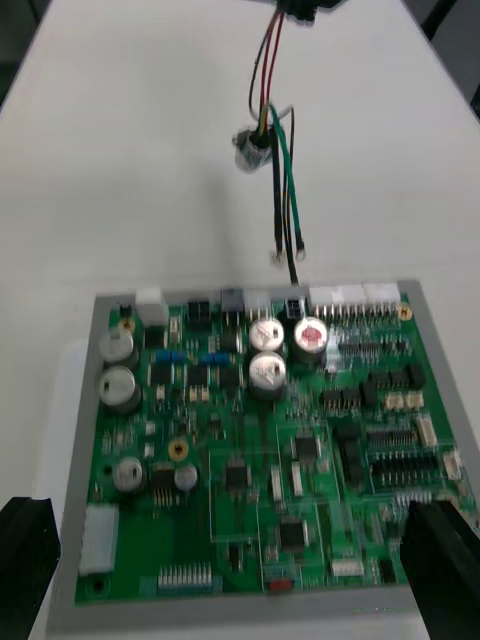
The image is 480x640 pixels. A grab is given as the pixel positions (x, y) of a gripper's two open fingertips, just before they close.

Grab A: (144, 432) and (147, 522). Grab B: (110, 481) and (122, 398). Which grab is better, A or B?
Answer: A

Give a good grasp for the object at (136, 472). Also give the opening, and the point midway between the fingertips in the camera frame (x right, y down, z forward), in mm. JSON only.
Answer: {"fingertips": [[80, 487], [235, 466]], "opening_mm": 70, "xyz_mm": [-34, 70, 176]}

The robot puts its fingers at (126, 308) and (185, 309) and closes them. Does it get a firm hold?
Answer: Yes

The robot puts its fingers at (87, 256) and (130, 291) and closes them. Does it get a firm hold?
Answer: No

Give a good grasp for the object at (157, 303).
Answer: [[127, 297], [179, 335]]

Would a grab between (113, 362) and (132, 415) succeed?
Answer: No

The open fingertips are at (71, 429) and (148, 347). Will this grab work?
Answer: No

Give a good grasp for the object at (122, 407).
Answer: [[69, 385], [181, 398]]

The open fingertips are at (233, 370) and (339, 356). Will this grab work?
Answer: Yes

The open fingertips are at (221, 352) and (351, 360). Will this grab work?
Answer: Yes

